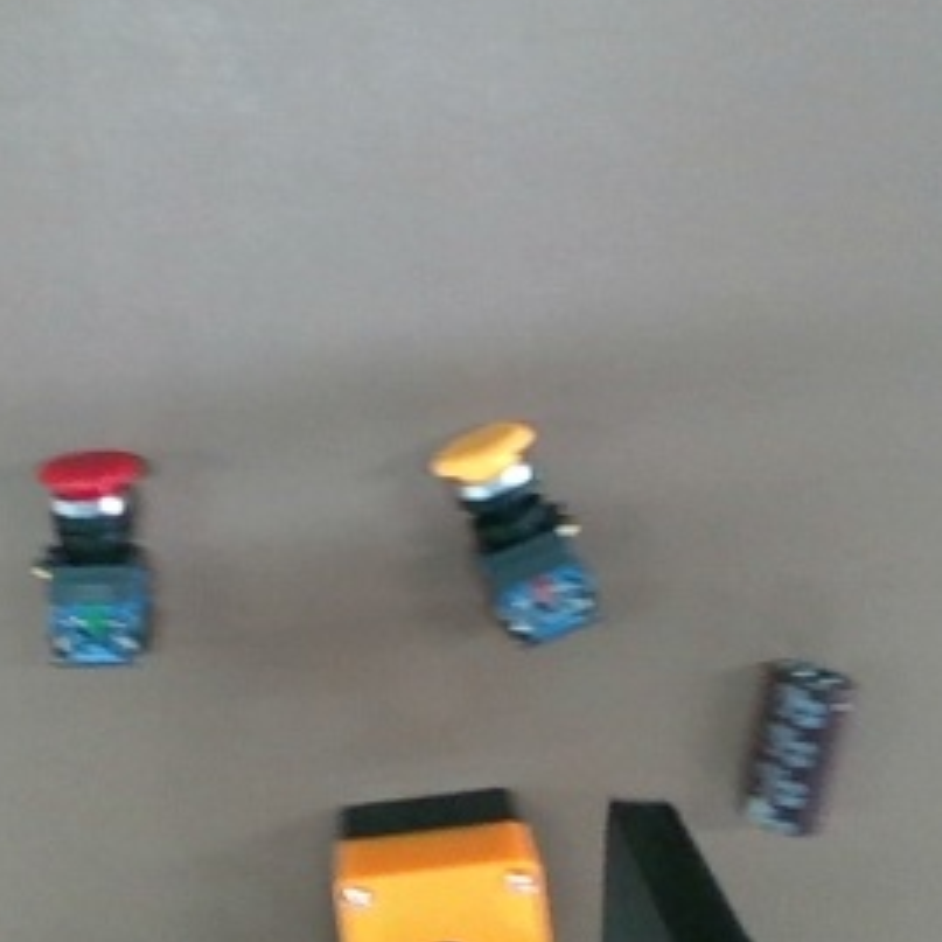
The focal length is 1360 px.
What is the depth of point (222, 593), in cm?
54.3
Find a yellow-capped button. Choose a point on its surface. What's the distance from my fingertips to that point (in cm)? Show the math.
Where the fingertips would meet: at (220, 835), depth ≈ 16.4 cm
Yellow-capped button: at (485, 449), depth ≈ 50.9 cm
Forward = object depth - fingertip depth = 50.9 - 16.4 = 34.5 cm
Right of the fingertips ≈ 7.6 cm
Down from the fingertips ≈ -1.9 cm
Straight-line distance = √(forward² + right² + down²) = √(34.5² + 7.6² + (-1.9)²) = 35.4 cm
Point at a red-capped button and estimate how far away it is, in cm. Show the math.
Position in the image: (103, 474)
Edge pixels: (40, 474), (141, 474)
Span in pixels = 141 - 40 = 101 px
Real span ≈ 3.9 cm
Depth = focal length · real span / span in pixels = 1360 · 3.9 / 101 = 52.5 cm
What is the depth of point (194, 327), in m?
0.530
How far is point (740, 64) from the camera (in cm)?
51.6
